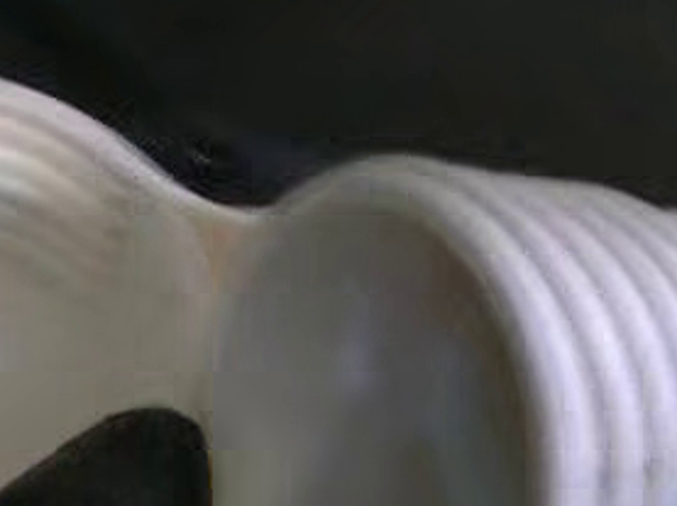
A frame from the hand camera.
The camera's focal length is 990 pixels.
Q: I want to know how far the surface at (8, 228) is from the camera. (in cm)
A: 13.9 centimetres.
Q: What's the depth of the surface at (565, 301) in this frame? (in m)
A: 0.077 metres.
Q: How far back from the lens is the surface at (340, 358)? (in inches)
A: 3.7 inches.
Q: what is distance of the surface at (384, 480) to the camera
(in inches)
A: 3.5 inches.
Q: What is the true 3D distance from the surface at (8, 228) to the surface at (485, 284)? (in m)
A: 0.083 metres.
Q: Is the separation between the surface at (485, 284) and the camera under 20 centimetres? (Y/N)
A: Y.
